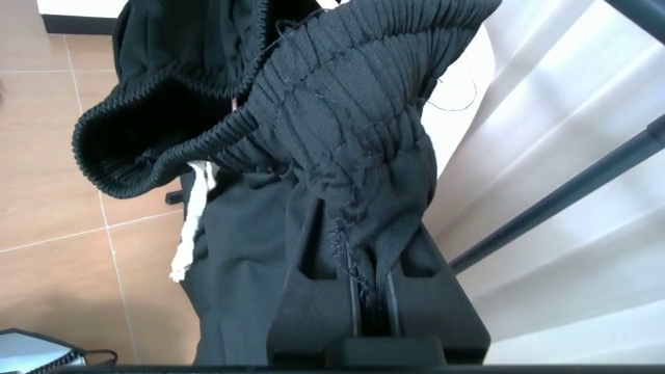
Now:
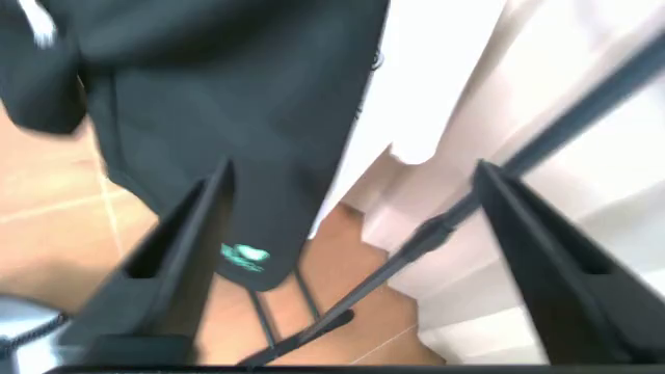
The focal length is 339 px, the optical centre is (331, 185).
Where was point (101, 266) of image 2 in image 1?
[104, 297]
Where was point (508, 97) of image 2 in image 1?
[490, 151]
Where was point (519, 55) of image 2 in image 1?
[499, 118]
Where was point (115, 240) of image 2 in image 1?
[116, 272]
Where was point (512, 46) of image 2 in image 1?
[493, 110]
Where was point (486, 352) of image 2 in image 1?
out of view
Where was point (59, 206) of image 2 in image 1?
[60, 237]
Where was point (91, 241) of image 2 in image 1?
[92, 273]
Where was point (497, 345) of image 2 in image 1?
out of view
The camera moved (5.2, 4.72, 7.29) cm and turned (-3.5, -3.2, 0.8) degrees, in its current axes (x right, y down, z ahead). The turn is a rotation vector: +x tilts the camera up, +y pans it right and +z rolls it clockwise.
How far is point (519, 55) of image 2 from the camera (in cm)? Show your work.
In image 1: (499, 118)
Lens distortion: small
Corrected for the turn = (499, 118) rotated by (3.5, 3.2, -0.8) degrees = (525, 91)
Disparity in y = 91 - 55 = 36 px
Pixels from centre = 91 - 185 = -94 px
Depth = (focal length × move down - pixels from centre × move ahead) / disparity = (339 × 4.72 - (-94) × 7.29) / 36 = (1600.08 - (-685.26)) / 36 = 2285.34 / 36 = 63.5 cm
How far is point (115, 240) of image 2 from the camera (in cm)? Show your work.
In image 1: (116, 272)
Lens distortion: small
Corrected for the turn = (116, 272) rotated by (3.5, 3.2, -0.8) degrees = (145, 251)
Disparity in x = 145 - 115 = 30 px
Pixels from centre = 145 - 331 = -186 px
Depth = (focal length × move right - pixels from centre × move ahead) / disparity = (339 × 5.2 - (-186) × 7.29) / 30 = (1762.8 - (-1355.94)) / 30 = 3118.74 / 30 = 104.0 cm
